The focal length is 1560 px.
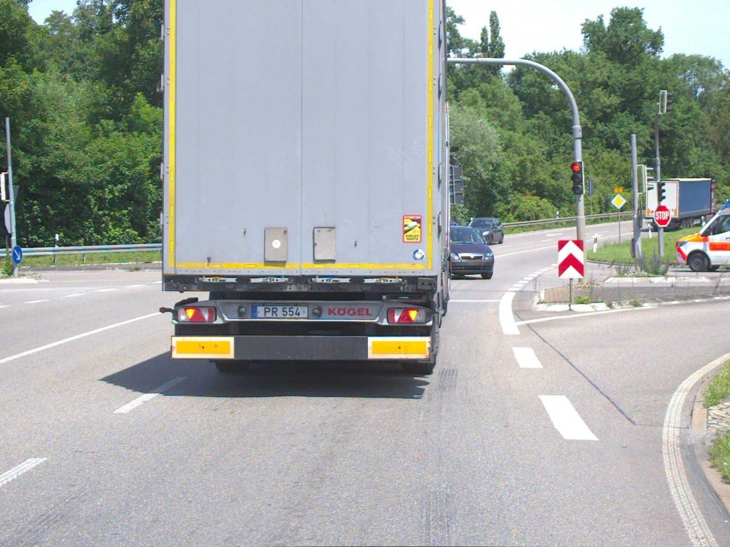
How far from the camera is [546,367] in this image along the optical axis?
58.7 ft

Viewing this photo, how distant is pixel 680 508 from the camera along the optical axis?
8845 mm

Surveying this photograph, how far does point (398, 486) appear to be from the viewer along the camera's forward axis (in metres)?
9.67

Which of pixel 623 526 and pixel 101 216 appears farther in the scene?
pixel 101 216

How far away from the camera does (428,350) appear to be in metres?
14.1

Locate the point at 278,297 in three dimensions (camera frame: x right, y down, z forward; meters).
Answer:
(-0.93, 0.26, 16.74)

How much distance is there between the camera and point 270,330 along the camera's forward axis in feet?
48.9

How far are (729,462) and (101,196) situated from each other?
6180cm

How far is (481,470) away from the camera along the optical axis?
34.0 ft

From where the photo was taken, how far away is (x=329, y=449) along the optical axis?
36.9 ft

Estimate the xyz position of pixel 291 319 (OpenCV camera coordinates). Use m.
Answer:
(-0.67, 0.42, 14.28)

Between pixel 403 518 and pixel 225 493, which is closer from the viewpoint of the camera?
pixel 403 518

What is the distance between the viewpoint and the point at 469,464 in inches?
415

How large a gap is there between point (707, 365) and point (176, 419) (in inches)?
309

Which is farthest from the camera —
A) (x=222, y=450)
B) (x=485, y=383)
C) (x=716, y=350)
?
(x=716, y=350)

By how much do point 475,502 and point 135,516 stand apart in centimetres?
197

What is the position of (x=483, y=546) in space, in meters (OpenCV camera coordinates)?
(0.59, 1.36, 7.82)

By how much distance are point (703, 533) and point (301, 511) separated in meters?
2.21

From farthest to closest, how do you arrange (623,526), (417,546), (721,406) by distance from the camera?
(721,406), (623,526), (417,546)

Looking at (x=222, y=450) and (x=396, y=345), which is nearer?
(x=222, y=450)

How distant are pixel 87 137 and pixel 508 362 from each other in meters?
56.8

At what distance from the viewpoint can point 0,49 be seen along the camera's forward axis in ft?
229

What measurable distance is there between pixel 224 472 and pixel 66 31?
59.4 meters
